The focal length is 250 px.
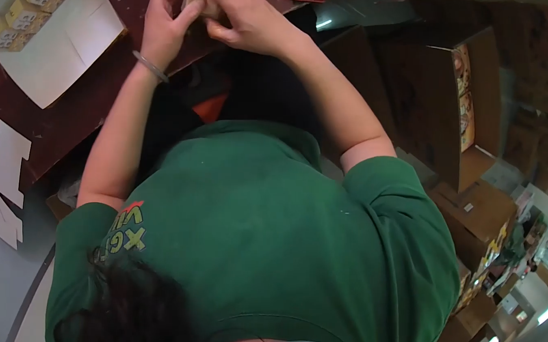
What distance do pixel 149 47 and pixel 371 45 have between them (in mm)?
613

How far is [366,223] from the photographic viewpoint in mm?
218

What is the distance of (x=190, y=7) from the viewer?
0.242 metres

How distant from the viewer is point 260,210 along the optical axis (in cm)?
22.9

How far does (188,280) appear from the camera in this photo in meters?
0.177

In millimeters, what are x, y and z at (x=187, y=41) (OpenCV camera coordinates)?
(-142, -218, 361)

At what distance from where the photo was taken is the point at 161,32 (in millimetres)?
248

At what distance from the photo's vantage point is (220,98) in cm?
54.2

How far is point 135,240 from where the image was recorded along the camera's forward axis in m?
0.197

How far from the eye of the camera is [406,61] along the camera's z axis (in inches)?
23.92

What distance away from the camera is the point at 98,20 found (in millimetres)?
274

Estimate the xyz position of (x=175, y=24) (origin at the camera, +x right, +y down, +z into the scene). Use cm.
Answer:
(-11.5, -17.7, 24.5)

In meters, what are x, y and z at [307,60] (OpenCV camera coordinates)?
(0.046, -0.139, 0.294)
